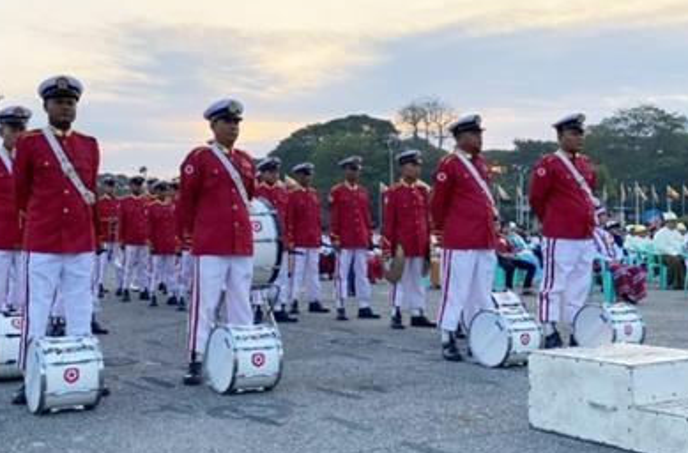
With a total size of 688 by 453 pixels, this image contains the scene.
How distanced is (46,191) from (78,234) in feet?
1.39

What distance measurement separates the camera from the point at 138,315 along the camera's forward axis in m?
15.3

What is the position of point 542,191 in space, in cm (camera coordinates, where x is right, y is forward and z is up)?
(206, 968, 35)

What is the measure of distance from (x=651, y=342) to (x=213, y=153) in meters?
6.07

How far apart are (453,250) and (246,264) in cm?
247

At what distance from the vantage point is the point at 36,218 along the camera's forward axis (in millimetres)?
7133

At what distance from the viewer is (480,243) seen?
946 cm

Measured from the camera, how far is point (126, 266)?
19.4 m

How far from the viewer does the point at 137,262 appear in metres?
19.4

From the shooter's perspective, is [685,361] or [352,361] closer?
[685,361]

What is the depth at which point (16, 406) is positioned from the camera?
688 cm

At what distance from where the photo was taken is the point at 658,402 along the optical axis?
564 cm

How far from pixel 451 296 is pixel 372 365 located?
1.21m

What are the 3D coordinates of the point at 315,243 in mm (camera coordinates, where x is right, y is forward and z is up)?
(-476, 15009, -282)

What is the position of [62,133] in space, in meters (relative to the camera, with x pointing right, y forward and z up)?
(-2.32, 7.29, 0.77)

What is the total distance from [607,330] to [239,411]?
418cm

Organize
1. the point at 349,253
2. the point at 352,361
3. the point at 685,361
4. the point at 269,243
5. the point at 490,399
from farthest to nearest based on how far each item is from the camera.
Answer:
the point at 349,253, the point at 269,243, the point at 352,361, the point at 490,399, the point at 685,361

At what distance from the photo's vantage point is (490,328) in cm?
877

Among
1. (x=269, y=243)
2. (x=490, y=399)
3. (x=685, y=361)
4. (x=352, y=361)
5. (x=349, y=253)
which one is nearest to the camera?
(x=685, y=361)

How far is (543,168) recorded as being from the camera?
9681mm

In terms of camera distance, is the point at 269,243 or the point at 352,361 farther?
the point at 269,243

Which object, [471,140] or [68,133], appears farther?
[471,140]

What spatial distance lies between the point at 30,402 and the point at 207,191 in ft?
8.13
